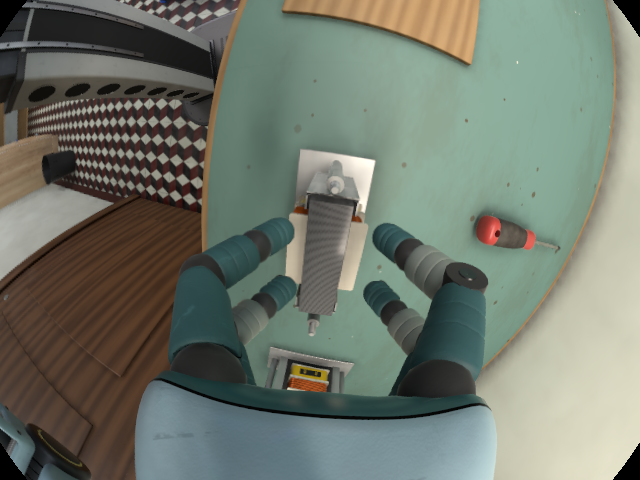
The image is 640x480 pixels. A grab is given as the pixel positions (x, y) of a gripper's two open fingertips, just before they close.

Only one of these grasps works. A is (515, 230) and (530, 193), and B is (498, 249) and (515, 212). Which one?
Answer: B

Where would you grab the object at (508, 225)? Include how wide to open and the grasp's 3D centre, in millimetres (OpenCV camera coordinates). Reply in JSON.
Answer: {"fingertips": [[497, 249], [511, 210]], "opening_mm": 52, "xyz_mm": [225, -12, 214]}

